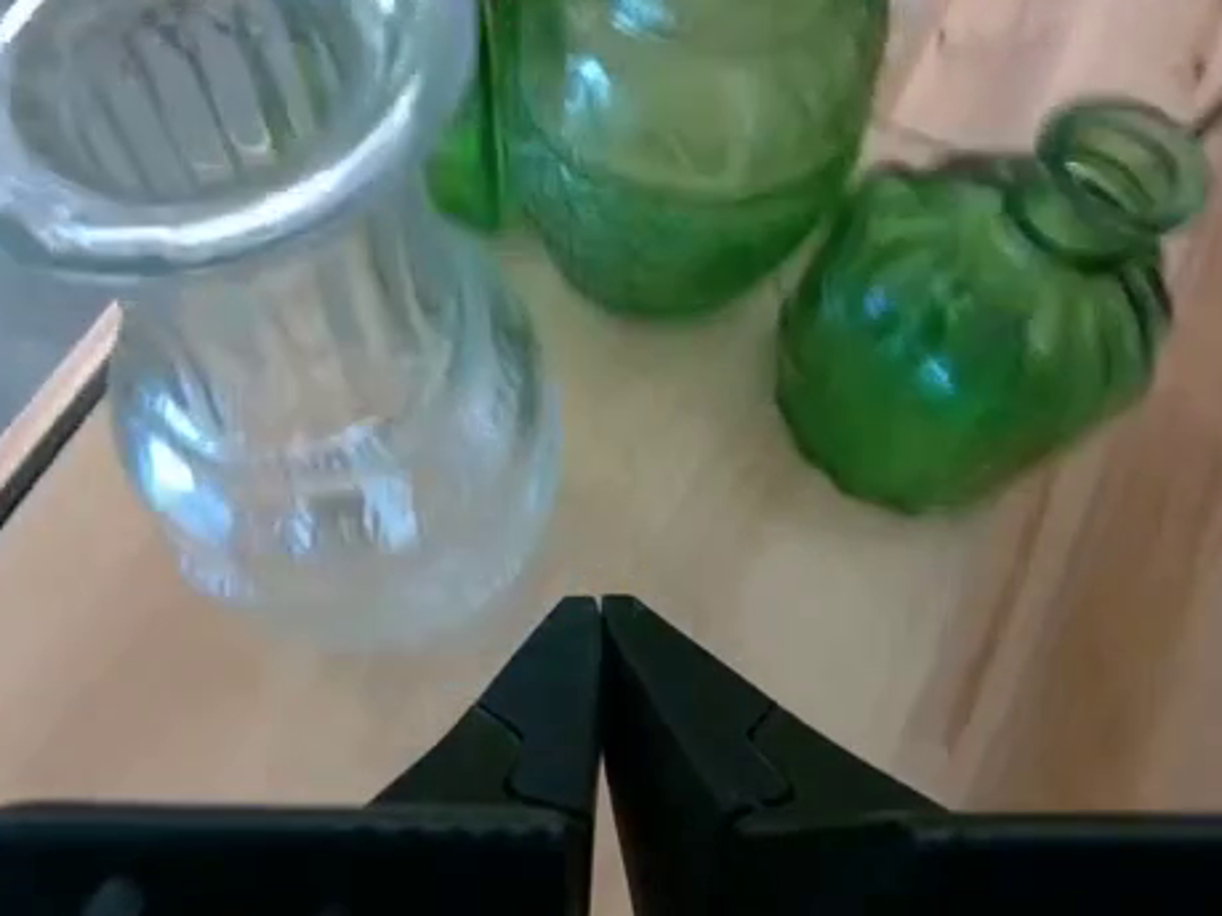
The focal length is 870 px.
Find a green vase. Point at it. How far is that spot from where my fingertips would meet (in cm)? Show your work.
Where the fingertips would meet: at (607, 638), depth ~ 11.0 cm
Green vase: at (981, 307), depth ~ 15.3 cm
Ahead = object depth - fingertip depth = 15.3 - 11.0 = 4.3 cm
Right of the fingertips ~ 7.1 cm
Down from the fingertips ~ -5.1 cm
Total distance = sqrt(ahead**2 + right**2 + down**2) = sqrt(4.3**2 + 7.1**2 + (-5.1)**2) = 9.7 cm
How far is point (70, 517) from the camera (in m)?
0.193
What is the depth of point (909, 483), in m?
0.180
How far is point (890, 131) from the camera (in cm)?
28.7
